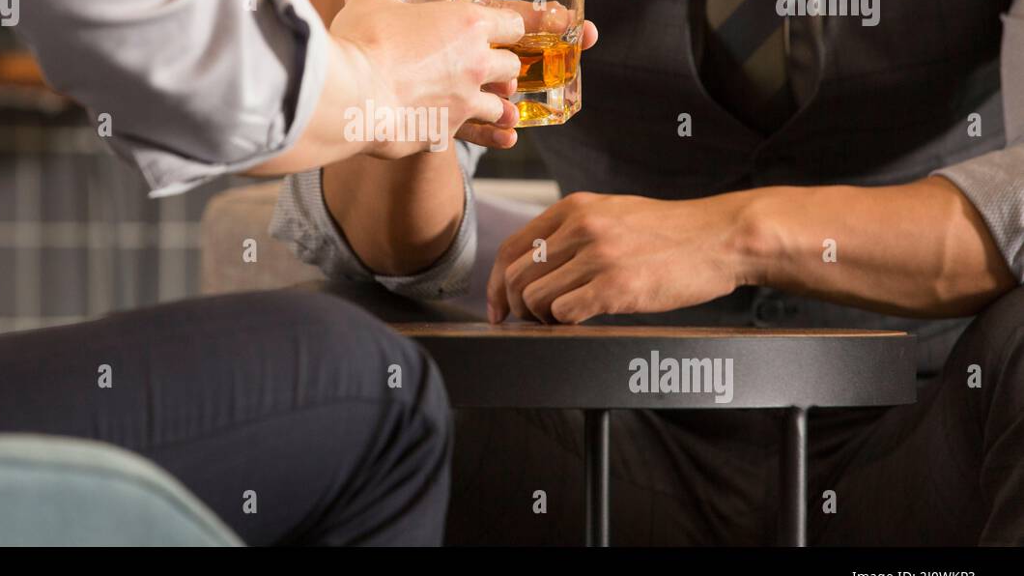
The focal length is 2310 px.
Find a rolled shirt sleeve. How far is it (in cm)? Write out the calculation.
Pixel: (340, 256)
Edges: (270, 223), (475, 251)
Span in the image = √((475 − 270)² + (251 − 223)²) = 207 px
True span ≈ 16.5 cm
Depth = focal length × true span / span in the image = 2310 × 16.5 / 207 = 184.1 cm
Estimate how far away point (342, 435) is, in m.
1.266
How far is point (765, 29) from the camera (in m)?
1.983
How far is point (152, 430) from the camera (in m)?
1.242
